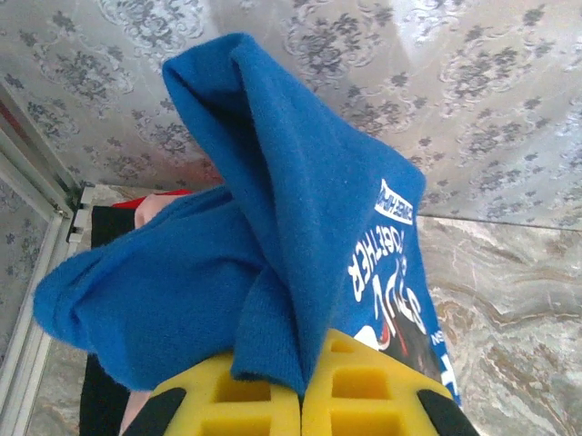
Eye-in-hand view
### What is the depth value of the point at (x=158, y=58) in millimetres?
252

### Which one is closer up, the point at (x=410, y=391) or the point at (x=138, y=102)?
point at (x=410, y=391)

### Between the point at (x=560, y=141) and the point at (x=382, y=366), which is at greater depth?
point at (x=560, y=141)

### is the point at (x=115, y=196) further away than 200 millimeters from cam
Yes.

### How far is the point at (x=18, y=309) from me, looking through this camera in millimetres?
370

### how far the point at (x=18, y=309) from the point at (x=158, y=58)
Use millimetres.
308

